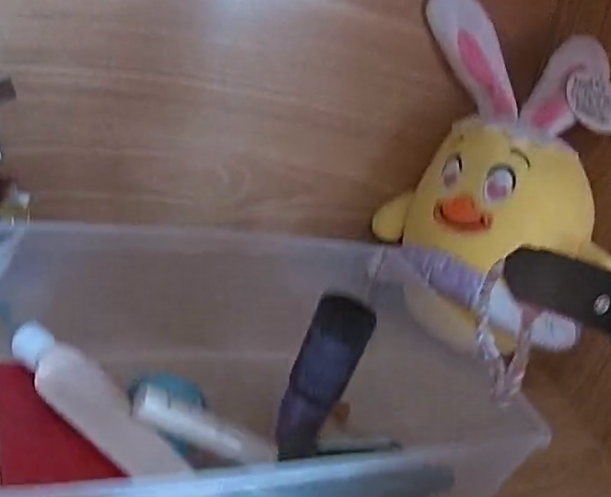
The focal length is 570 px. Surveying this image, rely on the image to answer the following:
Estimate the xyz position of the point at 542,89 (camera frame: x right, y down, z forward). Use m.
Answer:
(0.199, -0.136, 0.426)

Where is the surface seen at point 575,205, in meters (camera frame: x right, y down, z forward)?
(0.195, -0.040, 0.375)

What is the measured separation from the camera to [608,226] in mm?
421

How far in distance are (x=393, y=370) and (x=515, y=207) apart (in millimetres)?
142

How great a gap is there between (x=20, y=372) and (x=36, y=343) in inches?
0.69

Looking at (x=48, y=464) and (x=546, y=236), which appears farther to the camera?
(x=546, y=236)

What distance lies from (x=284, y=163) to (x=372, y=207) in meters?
0.10

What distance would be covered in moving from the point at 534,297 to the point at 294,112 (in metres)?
0.27

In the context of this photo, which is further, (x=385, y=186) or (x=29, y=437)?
(x=385, y=186)

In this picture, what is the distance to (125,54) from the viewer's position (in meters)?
0.34

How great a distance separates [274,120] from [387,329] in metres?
0.17

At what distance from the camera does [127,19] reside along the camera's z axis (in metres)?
0.33

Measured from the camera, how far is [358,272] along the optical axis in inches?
13.92

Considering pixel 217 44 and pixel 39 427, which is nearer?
pixel 39 427

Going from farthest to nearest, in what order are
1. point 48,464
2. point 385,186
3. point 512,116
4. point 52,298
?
1. point 385,186
2. point 512,116
3. point 52,298
4. point 48,464

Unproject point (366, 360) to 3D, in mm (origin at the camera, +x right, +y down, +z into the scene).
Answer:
(41, 72, 368)

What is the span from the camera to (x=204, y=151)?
396 mm

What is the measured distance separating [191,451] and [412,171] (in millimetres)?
336

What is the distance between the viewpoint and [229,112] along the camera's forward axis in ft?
1.28

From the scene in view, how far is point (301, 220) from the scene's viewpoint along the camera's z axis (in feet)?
1.52

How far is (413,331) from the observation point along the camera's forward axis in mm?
333

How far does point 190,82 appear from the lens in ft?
1.21

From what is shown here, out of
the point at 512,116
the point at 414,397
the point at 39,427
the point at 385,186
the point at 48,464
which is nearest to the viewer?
the point at 48,464
